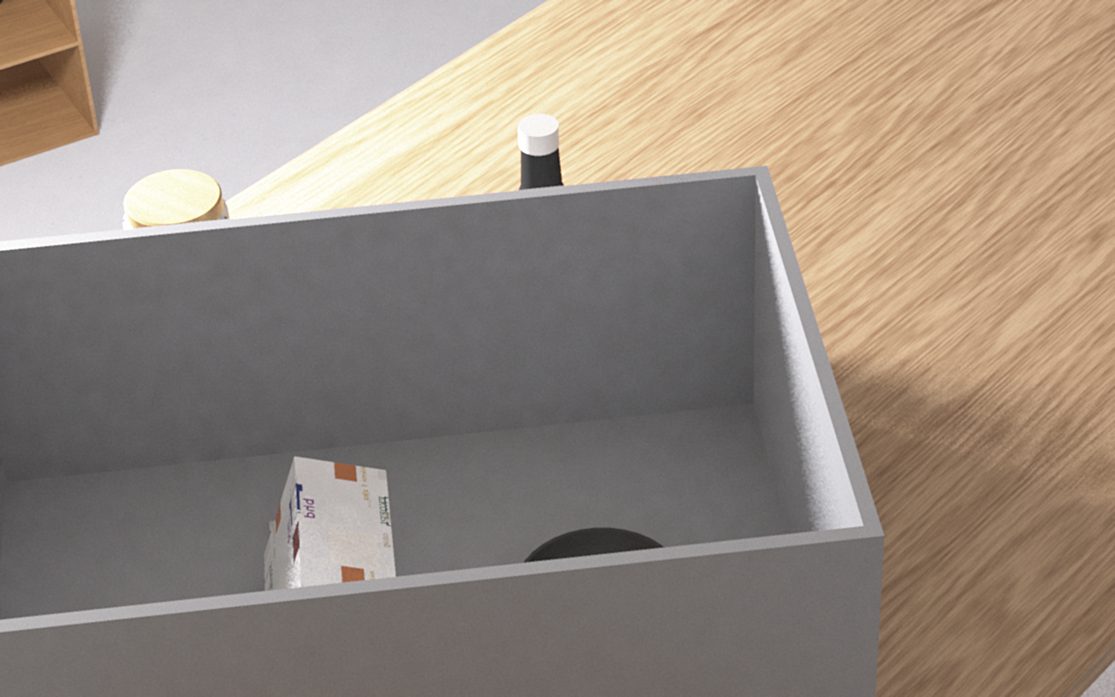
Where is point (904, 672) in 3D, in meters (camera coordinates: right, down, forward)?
(0.240, 0.224, 1.754)

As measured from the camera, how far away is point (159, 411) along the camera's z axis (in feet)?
6.29

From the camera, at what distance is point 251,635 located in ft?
5.03

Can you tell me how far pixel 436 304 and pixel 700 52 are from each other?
1.973ft

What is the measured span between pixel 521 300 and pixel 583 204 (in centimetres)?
9.5

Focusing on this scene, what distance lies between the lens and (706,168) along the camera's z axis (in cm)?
223.7

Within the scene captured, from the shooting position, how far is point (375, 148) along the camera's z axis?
2.28 m

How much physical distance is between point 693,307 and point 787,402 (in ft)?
0.46

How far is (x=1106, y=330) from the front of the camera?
2.04 meters

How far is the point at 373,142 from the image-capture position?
229.1 centimetres

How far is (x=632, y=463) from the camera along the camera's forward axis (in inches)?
76.04

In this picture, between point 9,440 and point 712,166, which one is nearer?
point 9,440

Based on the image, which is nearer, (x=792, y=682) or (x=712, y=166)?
(x=792, y=682)

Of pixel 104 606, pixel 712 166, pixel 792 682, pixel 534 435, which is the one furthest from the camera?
pixel 712 166

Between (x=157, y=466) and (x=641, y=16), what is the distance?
74.7 cm

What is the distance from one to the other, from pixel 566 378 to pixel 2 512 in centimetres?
43.7

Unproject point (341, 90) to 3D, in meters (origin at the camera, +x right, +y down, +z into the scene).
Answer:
(-0.316, -0.377, 3.703)

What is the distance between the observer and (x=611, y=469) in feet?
6.32

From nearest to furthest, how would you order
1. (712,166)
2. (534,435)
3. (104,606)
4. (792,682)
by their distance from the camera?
1. (792,682)
2. (104,606)
3. (534,435)
4. (712,166)

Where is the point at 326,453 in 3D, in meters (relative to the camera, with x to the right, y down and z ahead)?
(-0.178, 0.081, 1.955)

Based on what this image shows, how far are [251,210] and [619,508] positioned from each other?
0.51m

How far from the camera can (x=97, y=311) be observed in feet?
6.08
